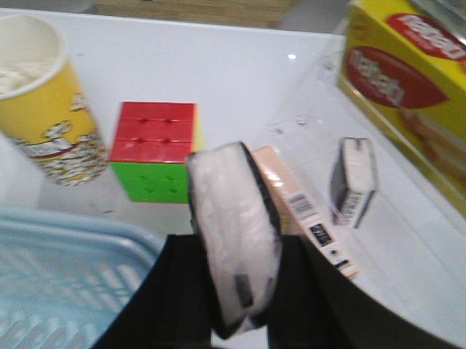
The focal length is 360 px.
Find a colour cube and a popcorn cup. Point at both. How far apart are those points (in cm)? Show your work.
Colour cube: at (157, 134), depth ≈ 39.3 cm
Popcorn cup: at (46, 116), depth ≈ 34.7 cm
Difference in the image plane ≈ 9.8 cm
Depth difference = 39.3 - 34.7 = 4.6 cm
Distance = √(difference in the image plane² + depth difference²) = √(9.8² + 4.6²) = 10.8 cm
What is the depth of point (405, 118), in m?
0.29
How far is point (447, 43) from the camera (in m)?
0.25
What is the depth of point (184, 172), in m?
0.38
